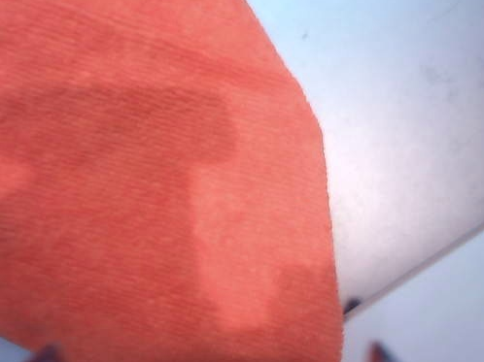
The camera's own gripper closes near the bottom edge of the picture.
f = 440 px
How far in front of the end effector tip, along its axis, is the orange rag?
The approach-axis offset between the TCP and the orange rag is 6.6 cm.

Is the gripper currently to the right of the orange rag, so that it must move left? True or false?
True

